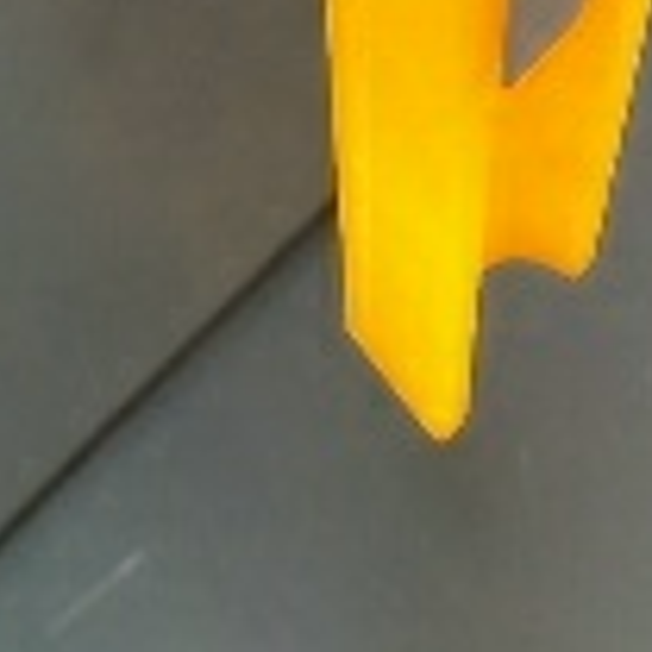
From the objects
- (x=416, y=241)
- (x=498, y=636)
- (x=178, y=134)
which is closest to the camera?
(x=416, y=241)

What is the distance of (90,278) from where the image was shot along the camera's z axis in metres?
0.289

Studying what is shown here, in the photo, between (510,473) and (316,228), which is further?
(316,228)

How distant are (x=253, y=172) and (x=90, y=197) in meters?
0.051

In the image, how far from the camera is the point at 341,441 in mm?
298

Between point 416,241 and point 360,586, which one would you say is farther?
point 360,586

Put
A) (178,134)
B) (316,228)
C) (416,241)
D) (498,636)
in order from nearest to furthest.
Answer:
(416,241)
(498,636)
(178,134)
(316,228)

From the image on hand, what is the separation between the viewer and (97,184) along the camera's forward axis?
0.940ft

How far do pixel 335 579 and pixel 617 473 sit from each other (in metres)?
0.085

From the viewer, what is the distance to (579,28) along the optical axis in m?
0.158

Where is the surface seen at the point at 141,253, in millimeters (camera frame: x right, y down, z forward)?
(-54, -17, 295)

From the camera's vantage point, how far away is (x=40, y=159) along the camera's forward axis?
0.279 m

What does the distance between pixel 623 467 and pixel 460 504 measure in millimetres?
49

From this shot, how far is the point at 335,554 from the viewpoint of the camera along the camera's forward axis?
28.5 centimetres

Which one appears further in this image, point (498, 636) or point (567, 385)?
point (567, 385)

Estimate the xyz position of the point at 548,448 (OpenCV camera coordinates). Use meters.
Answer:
(0.066, 0.027, 0.292)

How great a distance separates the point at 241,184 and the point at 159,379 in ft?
0.166

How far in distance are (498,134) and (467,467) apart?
0.412 ft

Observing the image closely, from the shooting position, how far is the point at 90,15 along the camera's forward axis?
0.280 meters

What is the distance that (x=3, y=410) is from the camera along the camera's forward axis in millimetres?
283

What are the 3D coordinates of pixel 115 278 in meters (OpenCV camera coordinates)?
(-0.061, -0.011, 0.293)

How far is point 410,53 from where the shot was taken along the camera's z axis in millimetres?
134

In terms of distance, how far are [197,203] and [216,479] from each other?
0.203ft
